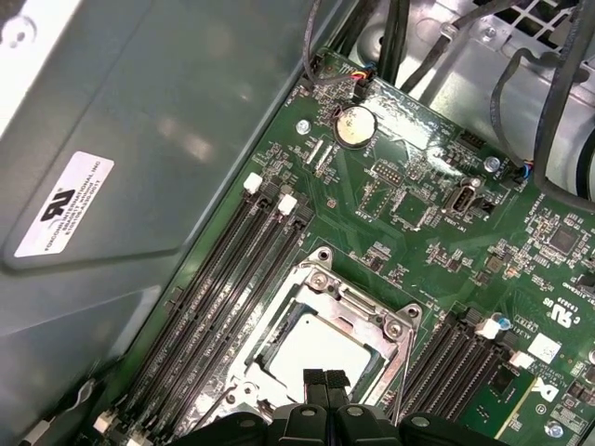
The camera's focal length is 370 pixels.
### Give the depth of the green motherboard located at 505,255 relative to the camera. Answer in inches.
7.5 inches

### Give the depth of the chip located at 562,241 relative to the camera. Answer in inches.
7.4 inches

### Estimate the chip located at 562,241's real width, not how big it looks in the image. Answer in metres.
0.011 metres

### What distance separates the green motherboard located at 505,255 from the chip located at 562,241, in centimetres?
3.0 centimetres

